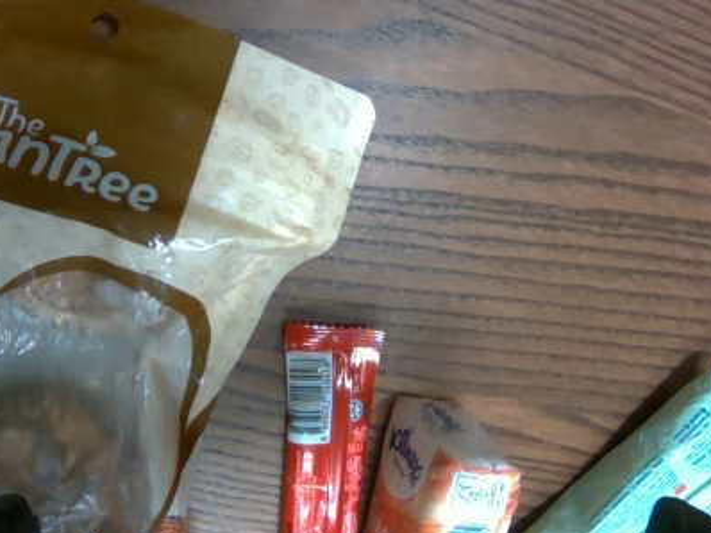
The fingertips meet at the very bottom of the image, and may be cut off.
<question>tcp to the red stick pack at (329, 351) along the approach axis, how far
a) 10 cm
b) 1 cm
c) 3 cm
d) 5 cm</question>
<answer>a</answer>
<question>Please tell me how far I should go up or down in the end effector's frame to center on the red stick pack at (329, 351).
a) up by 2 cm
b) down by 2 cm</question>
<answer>b</answer>
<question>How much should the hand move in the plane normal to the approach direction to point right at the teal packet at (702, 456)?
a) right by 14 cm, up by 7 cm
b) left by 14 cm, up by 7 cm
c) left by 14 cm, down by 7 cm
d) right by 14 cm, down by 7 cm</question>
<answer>d</answer>
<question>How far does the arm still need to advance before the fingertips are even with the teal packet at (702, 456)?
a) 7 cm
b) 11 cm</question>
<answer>b</answer>
